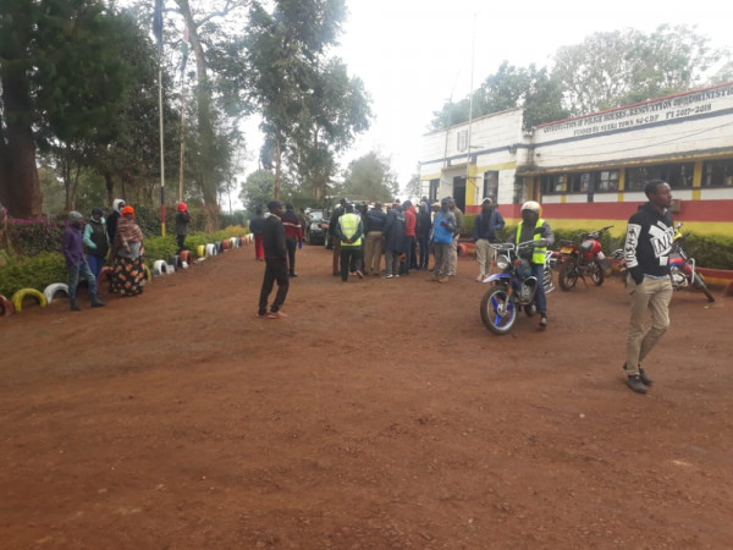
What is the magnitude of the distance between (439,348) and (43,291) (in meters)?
7.06

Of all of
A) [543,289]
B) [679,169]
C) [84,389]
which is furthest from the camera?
[679,169]

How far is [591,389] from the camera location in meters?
4.87

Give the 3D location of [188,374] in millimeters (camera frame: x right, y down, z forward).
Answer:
(-1775, 994, 5230)

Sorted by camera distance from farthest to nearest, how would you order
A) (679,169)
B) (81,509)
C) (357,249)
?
(679,169) → (357,249) → (81,509)

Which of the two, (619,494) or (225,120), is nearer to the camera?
(619,494)

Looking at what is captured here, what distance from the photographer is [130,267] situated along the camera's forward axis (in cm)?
959

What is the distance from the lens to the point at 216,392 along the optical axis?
4.67 metres

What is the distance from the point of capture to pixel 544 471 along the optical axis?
3324 millimetres

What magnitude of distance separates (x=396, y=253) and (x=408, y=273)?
2.54ft

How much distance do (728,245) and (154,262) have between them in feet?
41.0

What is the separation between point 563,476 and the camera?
326cm

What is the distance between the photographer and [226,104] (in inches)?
1118

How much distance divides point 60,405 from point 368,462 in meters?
2.82

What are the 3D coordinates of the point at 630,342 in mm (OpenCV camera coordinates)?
(2479, 636, 4910)

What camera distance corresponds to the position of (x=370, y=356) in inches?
232

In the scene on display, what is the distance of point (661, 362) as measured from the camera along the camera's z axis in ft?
18.7

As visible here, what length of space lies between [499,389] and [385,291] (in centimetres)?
523

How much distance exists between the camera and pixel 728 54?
26.4 meters

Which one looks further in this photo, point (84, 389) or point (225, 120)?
point (225, 120)

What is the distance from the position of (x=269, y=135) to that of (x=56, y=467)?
30736mm

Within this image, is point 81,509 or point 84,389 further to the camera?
point 84,389

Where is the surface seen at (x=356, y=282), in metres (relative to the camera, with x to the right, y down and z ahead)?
(-0.22, 0.17, 11.11)
